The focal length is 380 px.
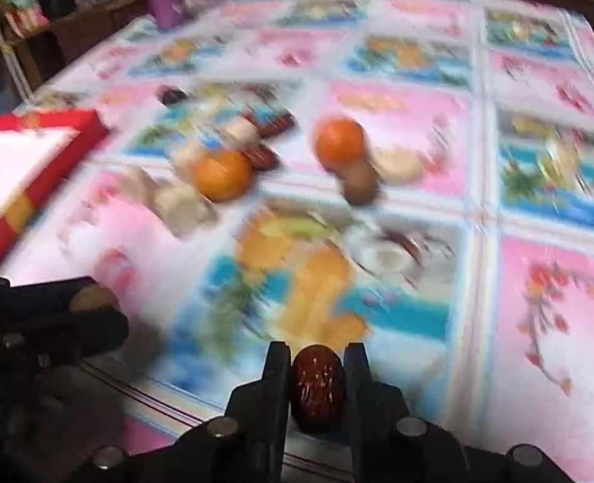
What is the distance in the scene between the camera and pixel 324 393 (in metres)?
0.10

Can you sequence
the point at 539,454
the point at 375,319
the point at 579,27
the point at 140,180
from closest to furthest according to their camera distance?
the point at 539,454, the point at 375,319, the point at 140,180, the point at 579,27

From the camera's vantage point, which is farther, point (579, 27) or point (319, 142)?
point (579, 27)

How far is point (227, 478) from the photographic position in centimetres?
6.6

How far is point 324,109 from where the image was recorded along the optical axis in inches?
11.38

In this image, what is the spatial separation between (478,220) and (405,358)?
9.3 centimetres

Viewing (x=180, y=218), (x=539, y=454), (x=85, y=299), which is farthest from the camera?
(x=180, y=218)

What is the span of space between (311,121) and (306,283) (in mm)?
147

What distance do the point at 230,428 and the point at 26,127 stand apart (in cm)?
43.2

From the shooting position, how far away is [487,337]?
15.0 centimetres

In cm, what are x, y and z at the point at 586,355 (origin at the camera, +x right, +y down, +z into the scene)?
(13.2, 5.1, 13.3)

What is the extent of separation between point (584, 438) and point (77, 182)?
0.37 m

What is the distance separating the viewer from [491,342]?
5.81 inches

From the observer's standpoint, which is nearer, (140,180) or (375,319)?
(375,319)

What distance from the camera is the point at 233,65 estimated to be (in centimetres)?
38.2

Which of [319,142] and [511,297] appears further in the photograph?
[319,142]

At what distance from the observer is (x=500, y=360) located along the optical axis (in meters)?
0.14

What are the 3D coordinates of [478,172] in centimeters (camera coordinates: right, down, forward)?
(11.5, -4.5, 22.1)

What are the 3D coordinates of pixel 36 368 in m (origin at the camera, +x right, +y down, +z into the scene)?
(-0.086, 0.041, 0.100)

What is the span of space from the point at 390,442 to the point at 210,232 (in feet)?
0.54

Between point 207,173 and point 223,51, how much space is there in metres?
0.28

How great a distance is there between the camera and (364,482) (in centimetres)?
6.6

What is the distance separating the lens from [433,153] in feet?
0.78
